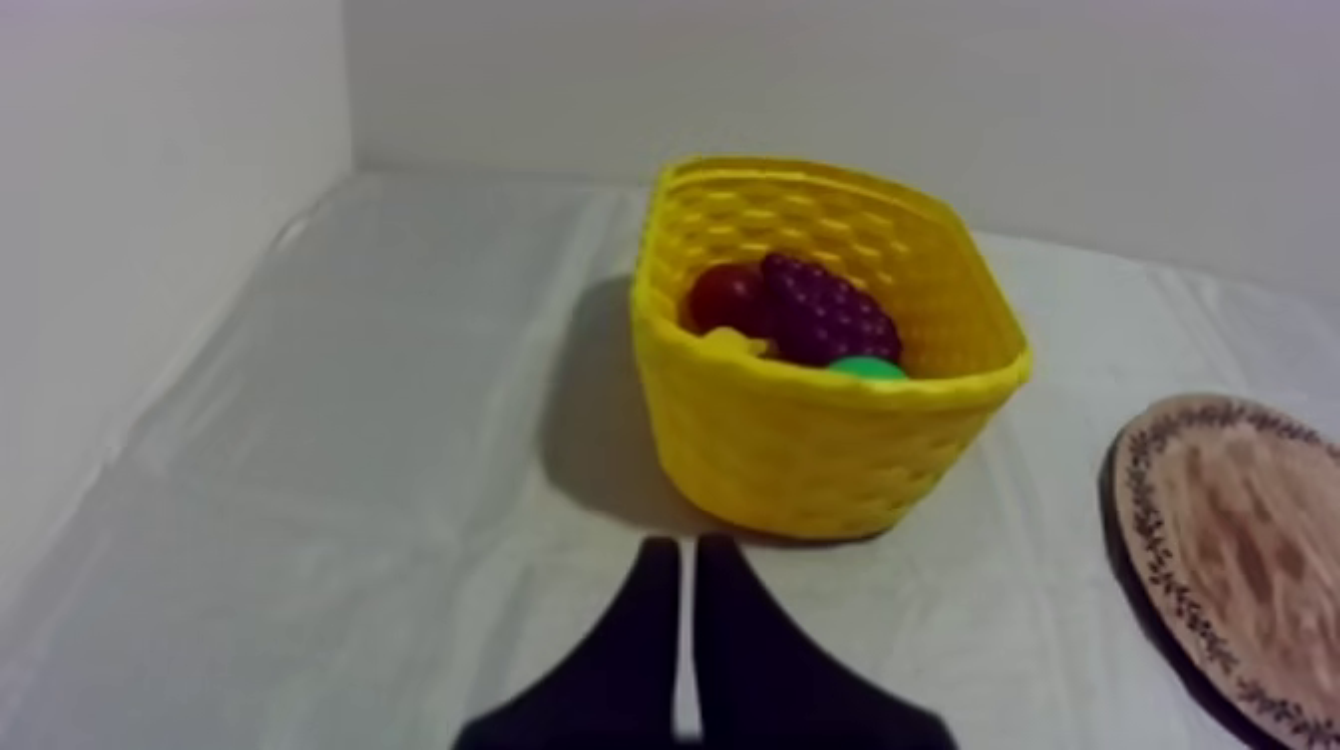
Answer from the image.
Q: Estimate the distance between the camera and the yellow basket.
A: 12.6 inches from the camera.
Q: How wide should I open the fingers to get around the yellow basket?
A: The yellow basket: about 6.4 inches.
